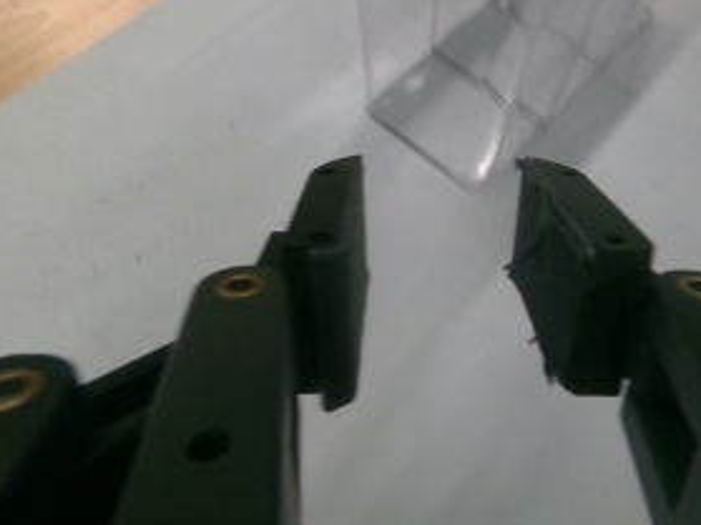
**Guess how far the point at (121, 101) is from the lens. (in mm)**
roughly 228 mm

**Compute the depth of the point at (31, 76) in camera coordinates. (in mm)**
roughly 259 mm

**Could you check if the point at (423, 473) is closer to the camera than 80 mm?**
no

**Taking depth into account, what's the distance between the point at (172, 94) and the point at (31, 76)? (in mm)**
roughly 80 mm

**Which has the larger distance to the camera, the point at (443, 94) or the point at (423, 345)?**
the point at (443, 94)

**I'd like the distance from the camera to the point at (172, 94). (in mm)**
roughly 227 mm

